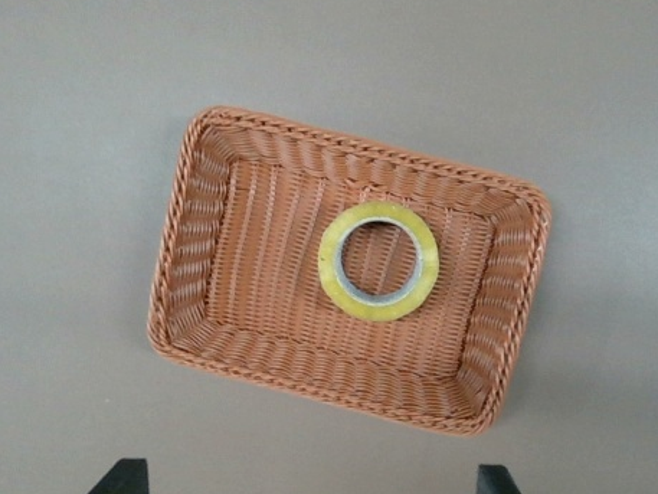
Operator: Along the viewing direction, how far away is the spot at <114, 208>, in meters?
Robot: 0.592
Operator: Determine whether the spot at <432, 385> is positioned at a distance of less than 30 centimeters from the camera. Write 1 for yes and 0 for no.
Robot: 0
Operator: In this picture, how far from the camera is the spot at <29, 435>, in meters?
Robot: 0.608
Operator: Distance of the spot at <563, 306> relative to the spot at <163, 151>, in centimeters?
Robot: 44.0
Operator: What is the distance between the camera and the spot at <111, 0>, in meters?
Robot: 0.584
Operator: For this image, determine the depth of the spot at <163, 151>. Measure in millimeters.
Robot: 586
